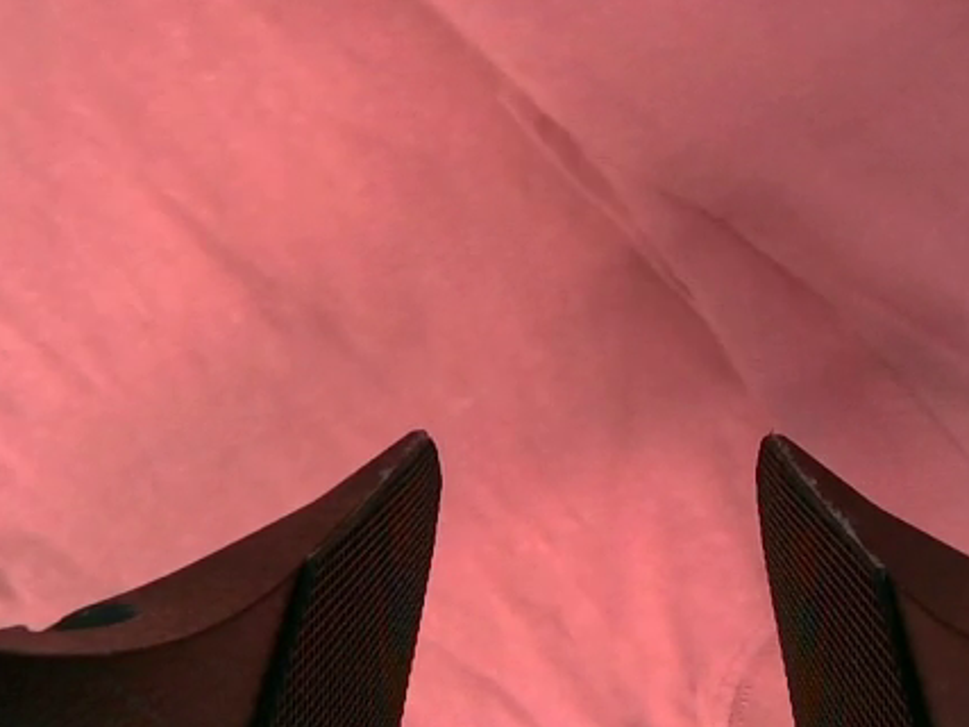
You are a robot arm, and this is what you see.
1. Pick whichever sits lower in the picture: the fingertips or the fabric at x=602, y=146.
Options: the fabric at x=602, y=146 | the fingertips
the fingertips
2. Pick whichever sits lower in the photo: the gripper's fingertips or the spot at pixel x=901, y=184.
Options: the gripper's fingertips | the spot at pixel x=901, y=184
the gripper's fingertips
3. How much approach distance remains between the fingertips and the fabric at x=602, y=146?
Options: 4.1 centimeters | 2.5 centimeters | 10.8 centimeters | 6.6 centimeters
6.6 centimeters
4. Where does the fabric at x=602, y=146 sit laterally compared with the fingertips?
right 0.1 centimeters
